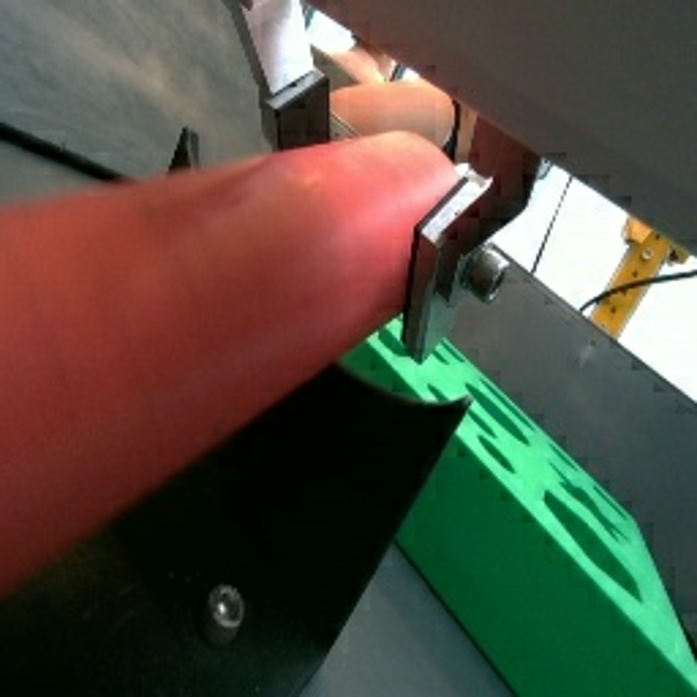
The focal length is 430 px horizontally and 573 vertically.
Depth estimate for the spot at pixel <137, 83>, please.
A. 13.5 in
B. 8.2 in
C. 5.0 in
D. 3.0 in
A
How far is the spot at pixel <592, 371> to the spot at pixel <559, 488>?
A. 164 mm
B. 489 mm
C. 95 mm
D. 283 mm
D
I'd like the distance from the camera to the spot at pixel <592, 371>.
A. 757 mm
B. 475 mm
B
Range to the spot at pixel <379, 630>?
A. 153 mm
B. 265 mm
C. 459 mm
A
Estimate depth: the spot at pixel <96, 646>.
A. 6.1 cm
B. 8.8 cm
B
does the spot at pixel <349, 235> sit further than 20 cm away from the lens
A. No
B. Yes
A
